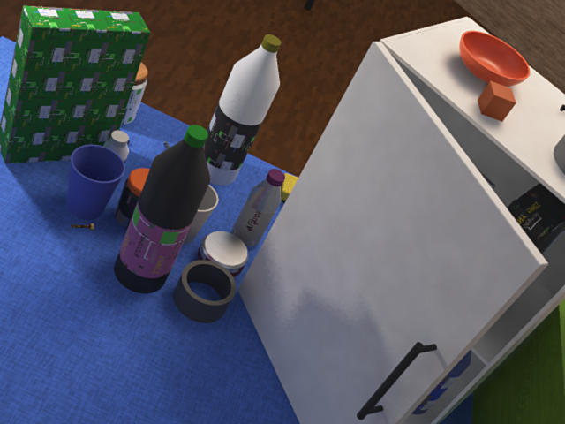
depth of the can seen at (224, 251)	136 cm
depth of the box seen at (69, 80)	128 cm
depth of the cube seen at (496, 101)	98 cm
depth of the bowl seen at (493, 58)	110 cm
depth of point (337, 403)	113 cm
depth of point (193, 232)	137 cm
